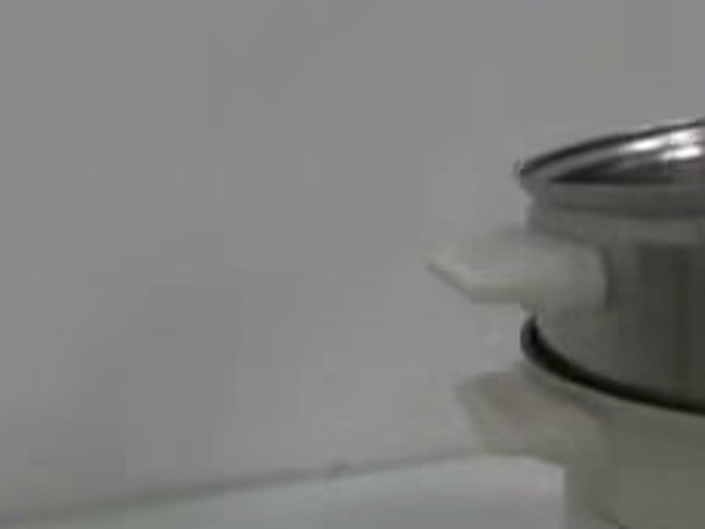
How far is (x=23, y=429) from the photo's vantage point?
679mm

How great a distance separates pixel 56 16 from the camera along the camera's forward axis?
647 millimetres

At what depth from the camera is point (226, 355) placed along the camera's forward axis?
0.699 meters

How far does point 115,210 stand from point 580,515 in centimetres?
37.3

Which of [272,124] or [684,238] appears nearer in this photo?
[684,238]

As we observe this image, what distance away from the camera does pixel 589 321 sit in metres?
0.388

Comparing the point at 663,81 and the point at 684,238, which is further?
the point at 663,81

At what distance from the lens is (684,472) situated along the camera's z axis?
1.191 feet

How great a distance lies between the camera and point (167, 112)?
669 mm

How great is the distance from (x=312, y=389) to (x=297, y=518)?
0.326 ft

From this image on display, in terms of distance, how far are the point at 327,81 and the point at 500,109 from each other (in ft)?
0.378

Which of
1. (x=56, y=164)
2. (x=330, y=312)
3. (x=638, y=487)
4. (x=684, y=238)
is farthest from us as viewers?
(x=330, y=312)

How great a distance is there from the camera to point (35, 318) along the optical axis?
67.0 centimetres

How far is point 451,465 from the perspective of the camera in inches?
28.00

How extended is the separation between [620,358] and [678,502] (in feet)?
0.173

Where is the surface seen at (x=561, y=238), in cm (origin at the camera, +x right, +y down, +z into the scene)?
(7.3, -0.9, 39.4)

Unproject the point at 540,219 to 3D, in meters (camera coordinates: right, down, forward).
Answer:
(0.068, -0.016, 0.409)

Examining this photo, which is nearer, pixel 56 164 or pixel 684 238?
pixel 684 238

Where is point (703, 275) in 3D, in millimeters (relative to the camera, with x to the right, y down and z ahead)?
(105, 4, 341)

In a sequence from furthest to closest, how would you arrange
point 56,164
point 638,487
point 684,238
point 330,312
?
point 330,312 → point 56,164 → point 638,487 → point 684,238

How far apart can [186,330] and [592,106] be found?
30.5 centimetres

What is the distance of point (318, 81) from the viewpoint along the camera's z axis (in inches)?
26.95

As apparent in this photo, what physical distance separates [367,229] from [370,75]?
0.100 m
